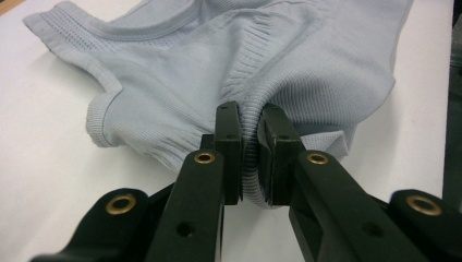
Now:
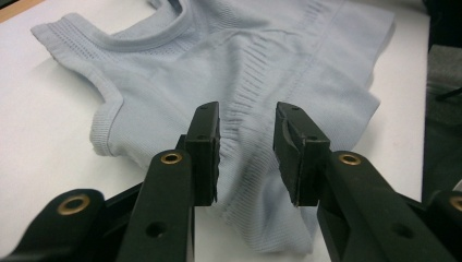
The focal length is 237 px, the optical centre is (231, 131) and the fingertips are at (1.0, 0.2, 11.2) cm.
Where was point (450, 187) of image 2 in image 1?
out of view
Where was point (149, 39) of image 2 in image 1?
[149, 29]
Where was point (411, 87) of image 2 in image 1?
[434, 59]
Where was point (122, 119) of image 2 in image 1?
[118, 108]
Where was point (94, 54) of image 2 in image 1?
[91, 44]
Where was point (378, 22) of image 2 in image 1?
out of view
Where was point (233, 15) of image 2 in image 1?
out of view
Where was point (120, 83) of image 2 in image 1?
[118, 72]
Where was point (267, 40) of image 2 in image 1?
[269, 16]
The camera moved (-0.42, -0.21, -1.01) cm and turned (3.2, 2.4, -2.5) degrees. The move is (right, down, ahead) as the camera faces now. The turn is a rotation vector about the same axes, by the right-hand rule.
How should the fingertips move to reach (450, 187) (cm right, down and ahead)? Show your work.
In image 1: out of view, so can't triangulate
Depth ≈ 23.2 cm
Right of the camera ≈ 21.7 cm
Down from the camera ≈ 5.5 cm
From the fingertips = (right, down, depth) − fingertips = (21.7, 5.5, 23.2) − (1.0, 0.2, 11.2) = (20.7, 5.3, 12.0) cm
Would the fingertips close on that exact spot? no
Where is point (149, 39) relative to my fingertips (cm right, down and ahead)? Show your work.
In image 1: (149, 29)
Lens distortion: small
Without the rotation = (149, 29) rotated by (-3.2, -2.4, 2.5) degrees = (144, 39)
Parallax in x = 144 − 149 = -5 px, too small to triangulate
Depth ≈ 23.4 cm
Right of the camera = (x − centre x) × depth / focal length = (149 − 231) × 23.4 / 237 = -8.1 cm
Down from the camera = (y − centre y) × depth / focal length = (39 − 131) × 23.4 / 237 = -9.1 cm
From the fingertips = (right, down, depth) − fingertips = (-8.1, -9.1, 23.4) − (1.0, 0.2, 11.2) = (-9.1, -9.3, 12.2) cm
Would the fingertips close on that exact spot? no
